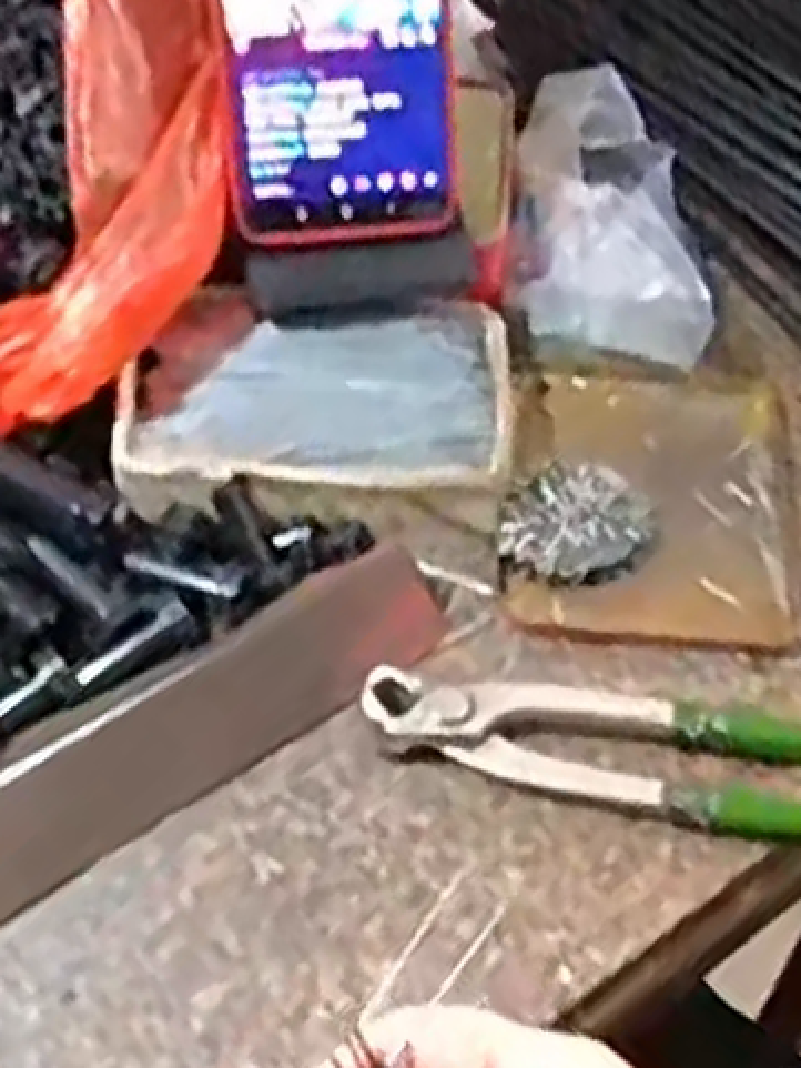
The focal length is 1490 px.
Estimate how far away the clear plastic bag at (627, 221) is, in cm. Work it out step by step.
Edge pixels: (609, 65), (609, 358)
Real size: about 11.2 cm
Size in the image = 358 - 65 = 293 px
Depth = focal length * real size / size in the image = 1490 * 11.2 / 293 = 57.0 cm
